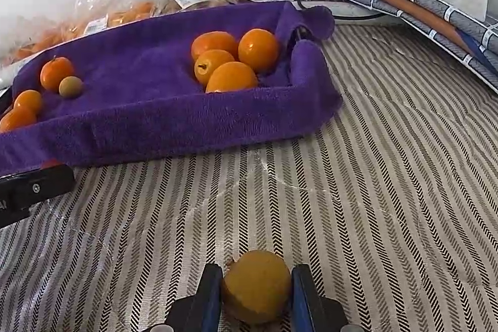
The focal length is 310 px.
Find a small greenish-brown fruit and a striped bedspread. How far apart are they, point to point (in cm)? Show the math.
Small greenish-brown fruit: at (257, 284), depth ≈ 10.5 cm
Striped bedspread: at (490, 237), depth ≈ 12.8 cm
Difference in the image plane ≈ 12.2 cm
Depth difference = 12.8 - 10.5 = 2.3 cm
Total distance = √(difference in the image plane² + depth difference²) = √(12.2² + 2.3²) = 12.4 cm
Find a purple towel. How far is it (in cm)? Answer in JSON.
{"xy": [142, 106], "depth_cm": 16.9}
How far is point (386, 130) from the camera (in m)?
0.19
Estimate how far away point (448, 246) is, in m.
0.13
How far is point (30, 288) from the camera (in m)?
0.14
